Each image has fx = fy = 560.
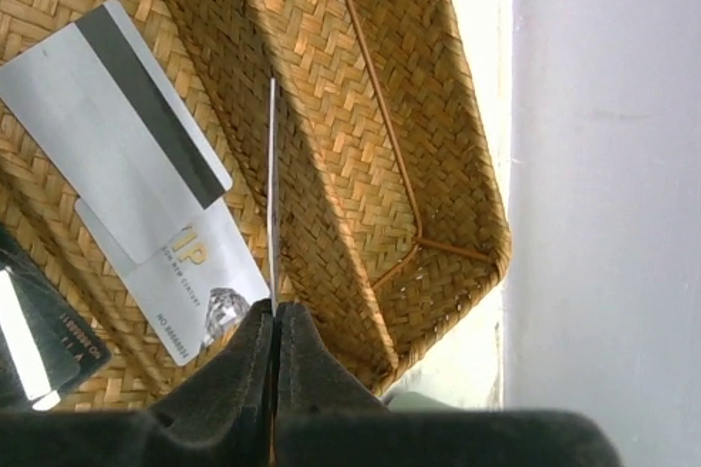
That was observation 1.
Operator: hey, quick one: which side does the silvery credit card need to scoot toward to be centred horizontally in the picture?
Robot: right
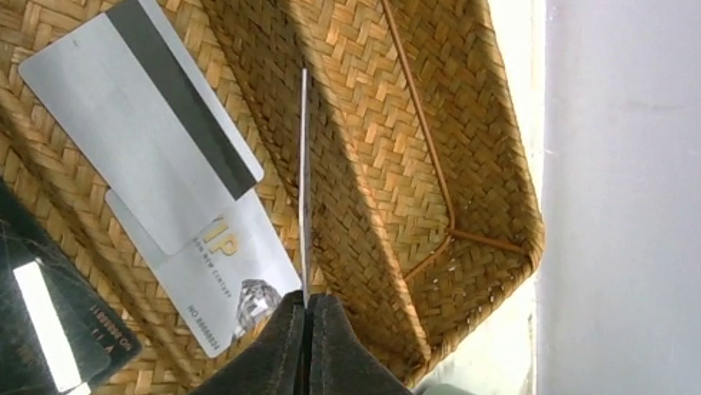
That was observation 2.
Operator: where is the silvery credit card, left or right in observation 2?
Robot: left
